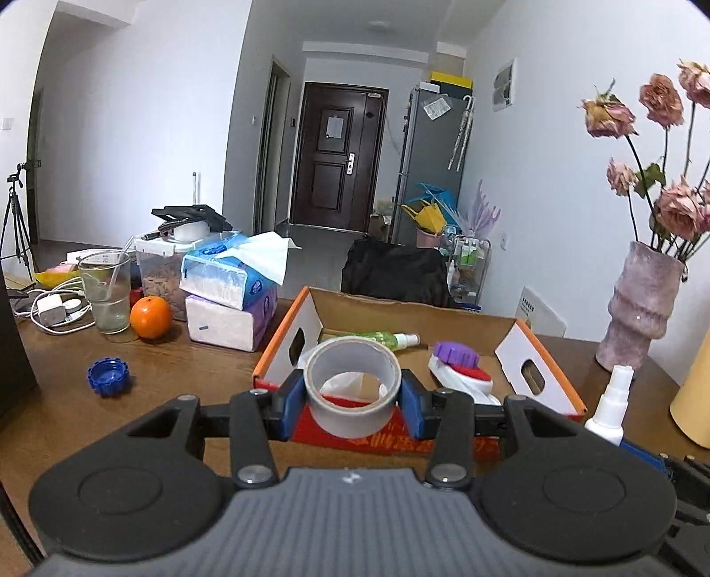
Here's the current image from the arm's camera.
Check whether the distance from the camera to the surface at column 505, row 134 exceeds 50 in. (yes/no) Yes.
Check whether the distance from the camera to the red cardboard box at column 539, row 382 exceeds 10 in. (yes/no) Yes.
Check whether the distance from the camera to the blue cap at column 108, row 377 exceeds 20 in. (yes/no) No.
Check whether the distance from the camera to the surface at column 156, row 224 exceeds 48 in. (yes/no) Yes.
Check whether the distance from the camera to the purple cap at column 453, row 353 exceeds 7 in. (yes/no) Yes.
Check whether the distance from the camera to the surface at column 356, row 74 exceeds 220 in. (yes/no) No.
